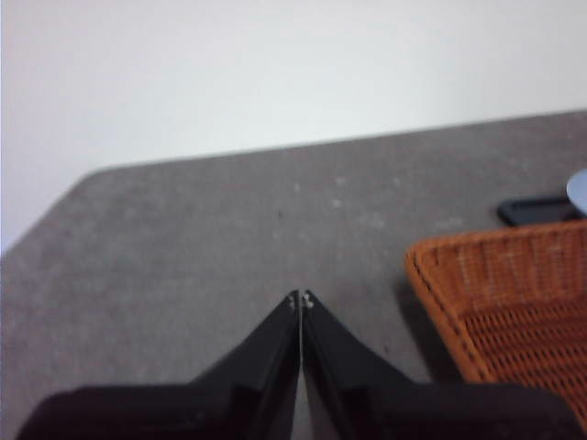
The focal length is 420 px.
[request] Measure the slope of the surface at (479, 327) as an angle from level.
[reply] 3°
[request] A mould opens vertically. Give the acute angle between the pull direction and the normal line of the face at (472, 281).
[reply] 66°
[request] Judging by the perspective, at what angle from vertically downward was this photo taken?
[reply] 62°
